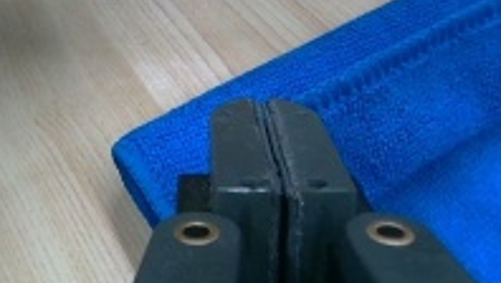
Determine the distance from pixel column 426, row 97 to pixel column 373, row 137. Use metres. A rough figure will do. Reply in plain English.
Pixel column 426, row 97 and pixel column 373, row 137 are 0.02 meters apart.

Does the gap between the lens and pixel column 8, row 49 exceed 0.3 meters?
nope

What distance is there between pixel column 61, row 77 and pixel column 8, row 49 (metres)? A rough figure will do. Reply in plain English.
The segment joining pixel column 61, row 77 and pixel column 8, row 49 has a length of 0.03 meters.

